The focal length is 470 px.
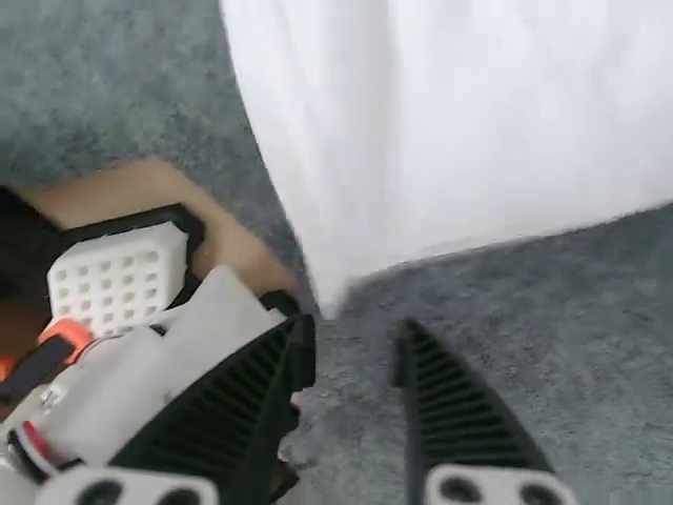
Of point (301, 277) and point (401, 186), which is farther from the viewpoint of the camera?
point (301, 277)

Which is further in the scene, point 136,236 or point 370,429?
point 370,429

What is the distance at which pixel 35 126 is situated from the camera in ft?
0.581

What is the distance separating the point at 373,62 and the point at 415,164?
0.036 m

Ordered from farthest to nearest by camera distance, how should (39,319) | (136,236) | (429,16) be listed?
(39,319) > (136,236) > (429,16)

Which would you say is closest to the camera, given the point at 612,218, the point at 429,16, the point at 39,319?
the point at 429,16

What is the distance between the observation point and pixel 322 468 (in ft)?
0.823

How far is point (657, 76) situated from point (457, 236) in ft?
0.251

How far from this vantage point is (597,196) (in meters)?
0.159

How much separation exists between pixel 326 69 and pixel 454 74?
0.040 metres

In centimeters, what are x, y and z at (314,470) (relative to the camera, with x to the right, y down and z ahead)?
(-1.7, 11.6, 25.3)

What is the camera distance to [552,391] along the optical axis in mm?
204

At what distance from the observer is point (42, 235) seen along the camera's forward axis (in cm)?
19.9

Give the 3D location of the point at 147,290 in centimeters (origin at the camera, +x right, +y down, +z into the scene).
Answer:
(-7.9, 1.5, 18.9)

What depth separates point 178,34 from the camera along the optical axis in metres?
0.154

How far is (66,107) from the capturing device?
0.564ft

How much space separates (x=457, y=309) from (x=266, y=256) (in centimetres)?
8.1

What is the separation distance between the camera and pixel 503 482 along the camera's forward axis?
74 mm

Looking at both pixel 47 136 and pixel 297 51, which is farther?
pixel 47 136

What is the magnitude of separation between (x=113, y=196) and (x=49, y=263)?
41 millimetres

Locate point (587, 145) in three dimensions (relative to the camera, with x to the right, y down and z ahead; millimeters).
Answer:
(77, -34, 152)

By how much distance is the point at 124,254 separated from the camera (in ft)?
0.600
